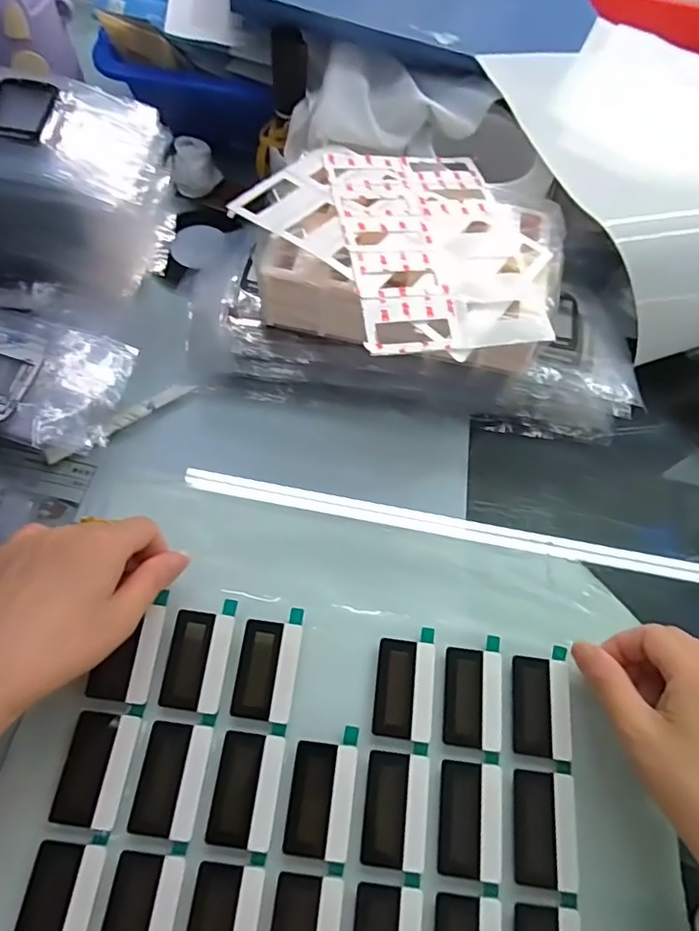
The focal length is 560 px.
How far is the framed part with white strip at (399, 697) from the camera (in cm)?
32.6
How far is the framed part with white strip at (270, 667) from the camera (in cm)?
32.5
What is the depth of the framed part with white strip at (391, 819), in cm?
30.1
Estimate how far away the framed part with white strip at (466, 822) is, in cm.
30.1
